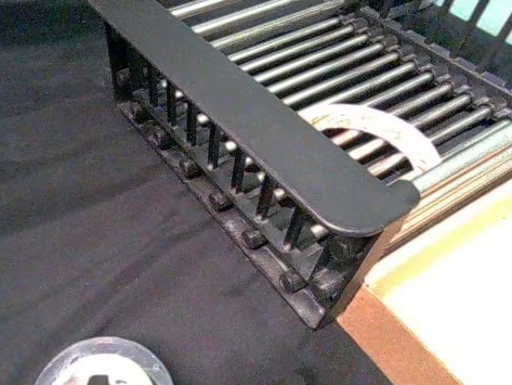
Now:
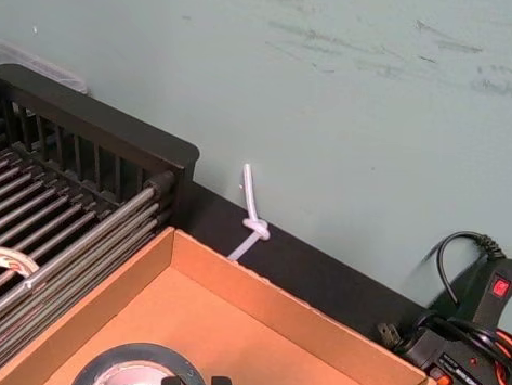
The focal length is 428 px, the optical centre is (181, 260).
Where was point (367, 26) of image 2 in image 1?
out of view
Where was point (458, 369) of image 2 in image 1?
out of view
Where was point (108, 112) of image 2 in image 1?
out of view
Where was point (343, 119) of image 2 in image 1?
out of view
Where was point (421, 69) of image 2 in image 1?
out of view
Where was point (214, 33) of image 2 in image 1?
out of view
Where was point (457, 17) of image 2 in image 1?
out of view
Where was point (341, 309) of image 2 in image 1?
out of view
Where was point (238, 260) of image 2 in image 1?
out of view
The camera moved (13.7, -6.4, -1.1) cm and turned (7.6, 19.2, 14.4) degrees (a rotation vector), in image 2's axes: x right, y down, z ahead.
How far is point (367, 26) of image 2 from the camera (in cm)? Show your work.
In image 1: out of view, so can't triangulate
Estimated depth ≈ 26.8 cm
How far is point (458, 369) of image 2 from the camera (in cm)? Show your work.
In image 1: out of view, so can't triangulate
Estimated depth ≈ 26.0 cm
